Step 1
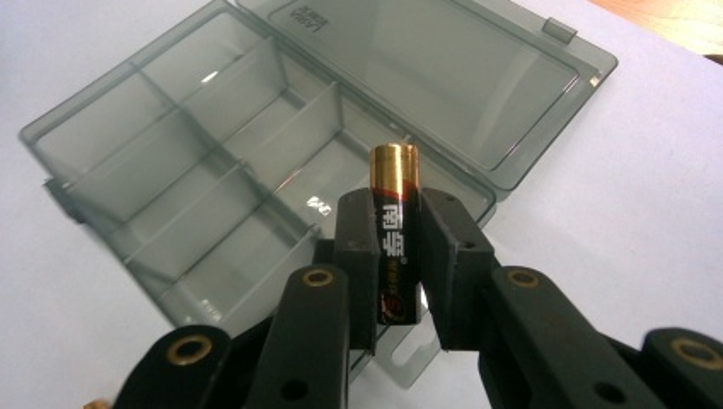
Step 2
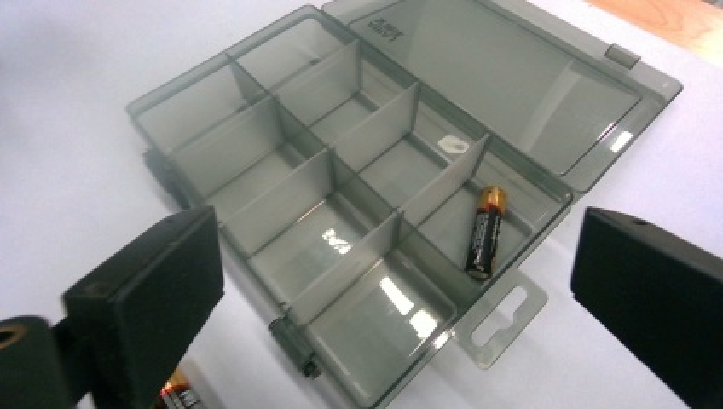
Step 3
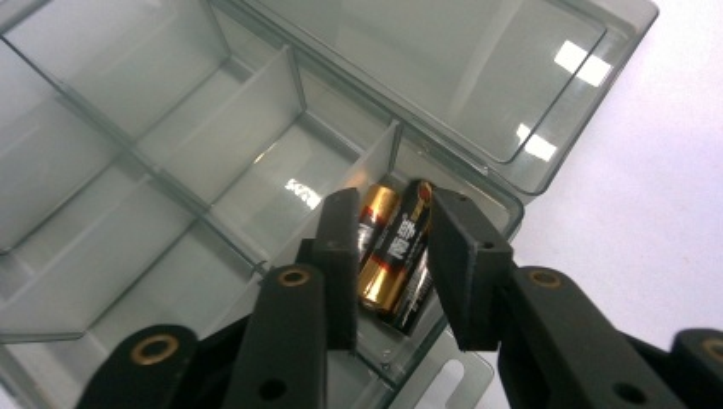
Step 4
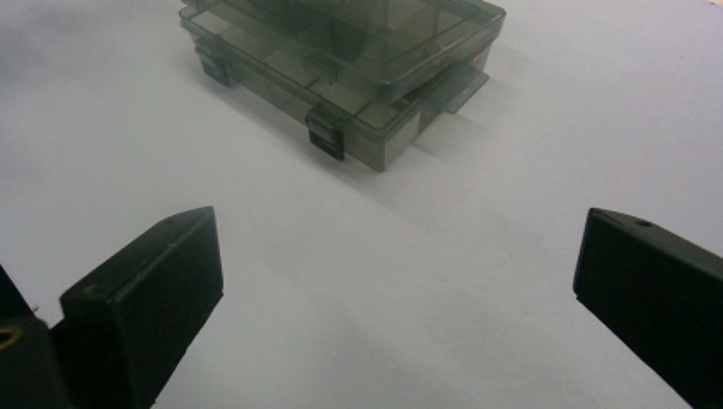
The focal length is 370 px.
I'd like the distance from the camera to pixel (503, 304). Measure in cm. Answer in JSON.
{"value_cm": 19.0}
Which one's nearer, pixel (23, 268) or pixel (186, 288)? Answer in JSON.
{"value": "pixel (186, 288)"}
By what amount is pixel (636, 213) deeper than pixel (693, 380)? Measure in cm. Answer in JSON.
{"value_cm": 14.6}
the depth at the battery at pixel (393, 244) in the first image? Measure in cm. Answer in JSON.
{"value_cm": 9.9}
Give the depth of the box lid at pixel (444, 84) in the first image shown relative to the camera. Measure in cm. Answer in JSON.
{"value_cm": 23.2}
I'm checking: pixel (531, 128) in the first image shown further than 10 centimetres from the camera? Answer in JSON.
{"value": true}
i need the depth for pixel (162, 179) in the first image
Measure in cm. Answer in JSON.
{"value_cm": 20.6}
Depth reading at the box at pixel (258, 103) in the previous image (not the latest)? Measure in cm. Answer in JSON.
{"value_cm": 13.7}
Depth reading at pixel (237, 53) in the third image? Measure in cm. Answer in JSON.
{"value_cm": 17.6}
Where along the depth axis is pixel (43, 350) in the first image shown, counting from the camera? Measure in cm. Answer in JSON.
{"value_cm": 18.2}
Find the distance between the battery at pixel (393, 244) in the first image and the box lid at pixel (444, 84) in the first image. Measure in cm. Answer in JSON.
{"value_cm": 16.4}
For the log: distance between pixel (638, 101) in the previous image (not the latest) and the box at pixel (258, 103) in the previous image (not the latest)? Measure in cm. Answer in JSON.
{"value_cm": 17.0}
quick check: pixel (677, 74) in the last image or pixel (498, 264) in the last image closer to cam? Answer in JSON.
{"value": "pixel (498, 264) in the last image"}
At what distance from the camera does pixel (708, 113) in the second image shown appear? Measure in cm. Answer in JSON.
{"value_cm": 23.4}
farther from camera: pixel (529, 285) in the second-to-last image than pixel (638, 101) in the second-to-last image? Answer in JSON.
{"value": false}
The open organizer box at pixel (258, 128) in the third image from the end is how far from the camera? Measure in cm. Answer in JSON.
{"value_cm": 21.0}
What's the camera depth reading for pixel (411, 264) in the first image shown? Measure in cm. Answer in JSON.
{"value_cm": 9.8}
